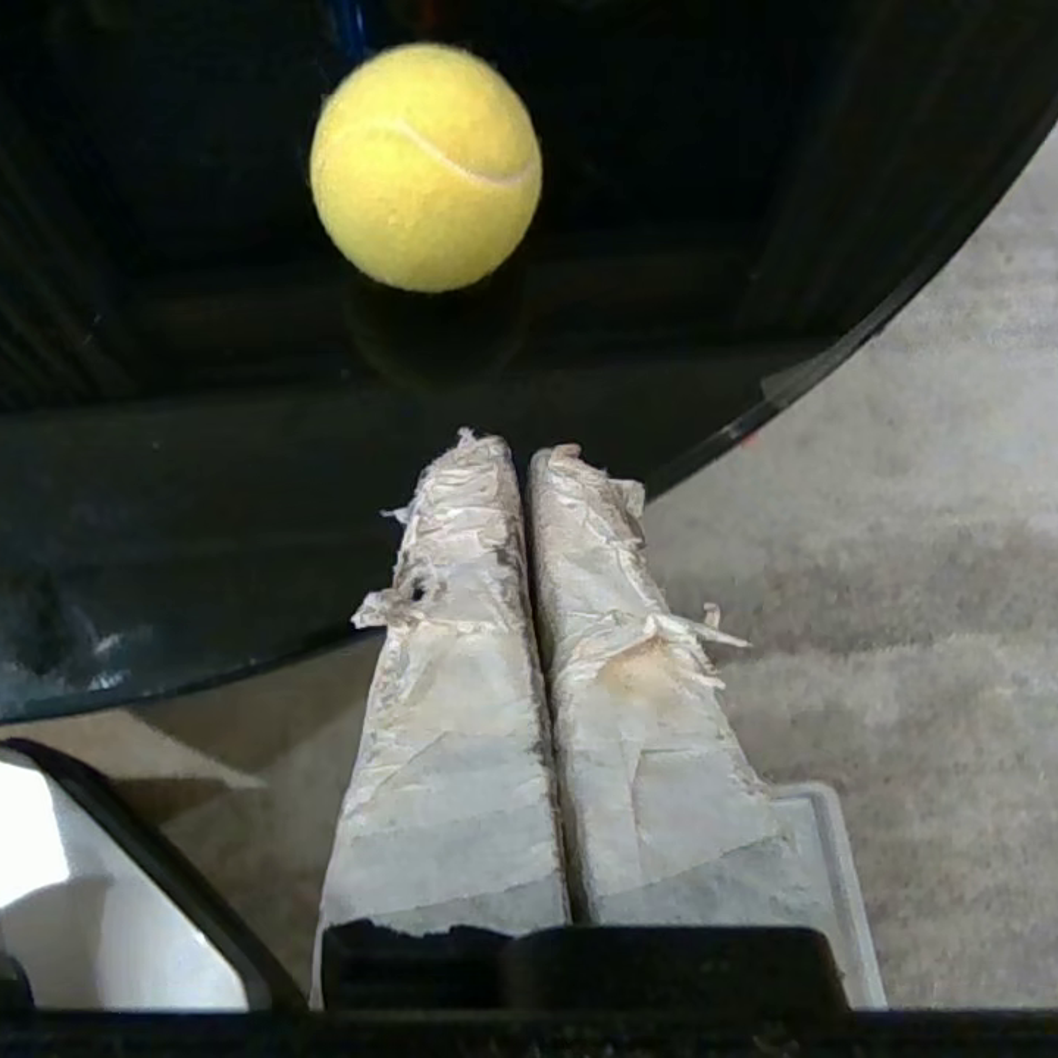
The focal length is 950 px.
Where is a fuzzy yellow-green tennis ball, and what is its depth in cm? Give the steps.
Pixel: (426, 165)
Opposite edges: (341, 84), (512, 255)
Apparent size = sqrt((512 - 341)^2 + (255 - 84)^2) = 242 px
Real size: about 6.4 cm
Depth = focal length * real size / apparent size = 950 * 6.4 / 242 = 25.1 cm
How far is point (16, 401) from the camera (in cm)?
29.0
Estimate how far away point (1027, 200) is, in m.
0.802
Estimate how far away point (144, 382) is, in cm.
28.9
